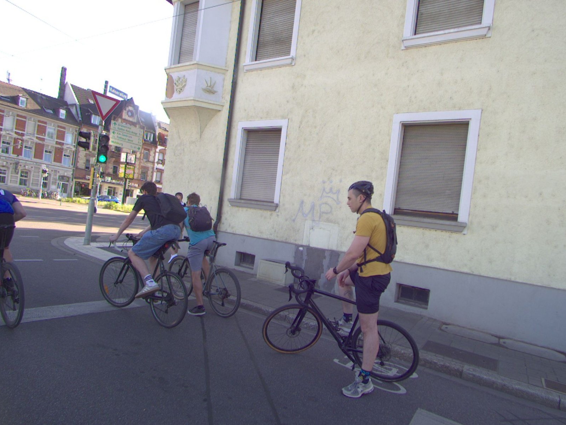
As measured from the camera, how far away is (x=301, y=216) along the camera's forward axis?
25.6ft

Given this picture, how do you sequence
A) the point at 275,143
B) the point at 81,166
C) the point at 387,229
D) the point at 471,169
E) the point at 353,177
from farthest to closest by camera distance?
the point at 81,166
the point at 275,143
the point at 353,177
the point at 471,169
the point at 387,229

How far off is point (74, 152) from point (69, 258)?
55948 millimetres

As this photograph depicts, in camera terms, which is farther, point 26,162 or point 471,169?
point 26,162

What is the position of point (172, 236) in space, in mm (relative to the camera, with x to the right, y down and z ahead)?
(-1385, 292, 4451)

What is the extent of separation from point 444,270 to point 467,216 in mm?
976

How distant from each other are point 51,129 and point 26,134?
10.9 ft

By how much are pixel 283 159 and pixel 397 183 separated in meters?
2.71

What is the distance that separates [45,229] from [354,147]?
39.2 ft

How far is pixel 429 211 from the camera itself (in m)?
6.45

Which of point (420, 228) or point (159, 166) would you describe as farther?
point (159, 166)

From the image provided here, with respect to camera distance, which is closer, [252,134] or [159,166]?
[252,134]

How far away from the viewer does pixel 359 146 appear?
717 centimetres

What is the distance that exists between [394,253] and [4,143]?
6121cm

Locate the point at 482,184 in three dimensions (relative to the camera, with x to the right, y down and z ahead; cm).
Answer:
(343, -47, 584)

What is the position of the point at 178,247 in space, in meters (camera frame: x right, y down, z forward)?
(-1.33, 0.44, 4.52)

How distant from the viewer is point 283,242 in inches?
315

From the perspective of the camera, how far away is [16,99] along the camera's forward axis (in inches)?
1973

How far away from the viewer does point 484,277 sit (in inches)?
224

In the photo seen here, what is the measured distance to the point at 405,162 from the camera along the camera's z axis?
266 inches

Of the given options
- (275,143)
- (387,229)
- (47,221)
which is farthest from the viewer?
(47,221)

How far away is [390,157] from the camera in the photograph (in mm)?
6739

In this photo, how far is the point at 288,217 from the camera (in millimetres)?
7982
